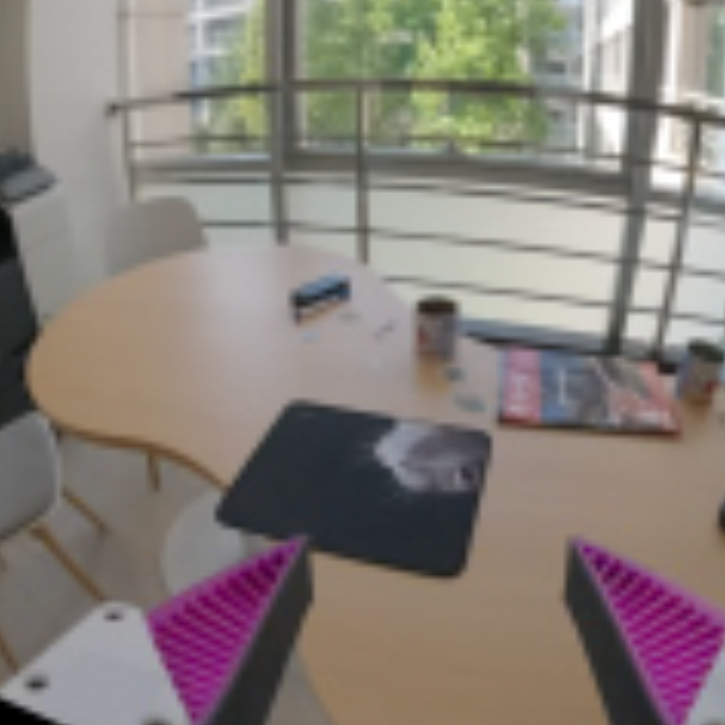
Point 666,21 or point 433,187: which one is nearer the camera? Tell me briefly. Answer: Depth-wise, of point 666,21 and point 433,187, the nearer is point 666,21.
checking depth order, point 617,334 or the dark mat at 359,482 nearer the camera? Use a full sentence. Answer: Between point 617,334 and the dark mat at 359,482, the one that comes first in depth is the dark mat at 359,482.
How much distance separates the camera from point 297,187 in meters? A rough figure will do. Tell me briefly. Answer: In camera coordinates, point 297,187 has a depth of 2.3 m.
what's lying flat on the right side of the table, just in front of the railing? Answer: It looks like a magazine with a red and grey cover.
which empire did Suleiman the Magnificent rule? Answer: The Ottoman Empire
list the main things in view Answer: A wooden table, a dark mat, a magazine, two mugs or cans, a small dark blue object, chairs, a metal railing, windows and the gripper fingers.
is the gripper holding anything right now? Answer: No, it's empty.
